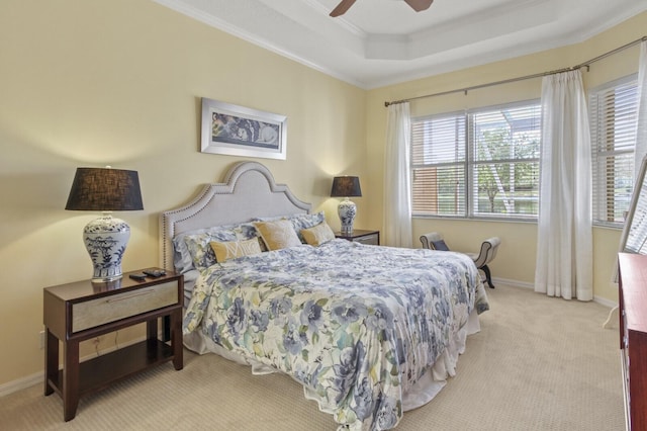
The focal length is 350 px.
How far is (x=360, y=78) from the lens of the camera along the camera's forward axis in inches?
209

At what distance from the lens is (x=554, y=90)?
13.2 ft

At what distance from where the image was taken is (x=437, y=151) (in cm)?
514

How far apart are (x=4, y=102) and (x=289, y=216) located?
100 inches

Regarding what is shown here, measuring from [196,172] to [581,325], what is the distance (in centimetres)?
382

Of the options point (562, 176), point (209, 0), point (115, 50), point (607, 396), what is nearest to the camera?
point (607, 396)

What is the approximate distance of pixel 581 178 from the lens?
385 centimetres

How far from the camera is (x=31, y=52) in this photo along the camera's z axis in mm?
2303

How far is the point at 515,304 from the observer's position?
3836mm

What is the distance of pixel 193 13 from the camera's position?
126 inches

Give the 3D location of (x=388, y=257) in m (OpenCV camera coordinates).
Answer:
(0.57, 0.36, 3.06)

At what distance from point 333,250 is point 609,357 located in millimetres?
2298

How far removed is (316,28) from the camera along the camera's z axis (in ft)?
12.8

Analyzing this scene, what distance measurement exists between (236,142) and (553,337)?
341cm

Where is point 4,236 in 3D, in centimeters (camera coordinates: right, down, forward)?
(-202, 13, 223)

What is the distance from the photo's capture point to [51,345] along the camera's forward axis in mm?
2223

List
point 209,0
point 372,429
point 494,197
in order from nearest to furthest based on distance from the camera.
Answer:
point 372,429 → point 209,0 → point 494,197

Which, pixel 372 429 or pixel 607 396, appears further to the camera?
pixel 607 396

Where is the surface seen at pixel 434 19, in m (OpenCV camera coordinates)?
(1.30, -2.29, 4.12)

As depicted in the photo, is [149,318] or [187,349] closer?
[149,318]

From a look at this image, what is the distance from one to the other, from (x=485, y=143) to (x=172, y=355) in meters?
4.40

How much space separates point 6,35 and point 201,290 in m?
2.03

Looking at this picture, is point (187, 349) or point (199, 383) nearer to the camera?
point (199, 383)
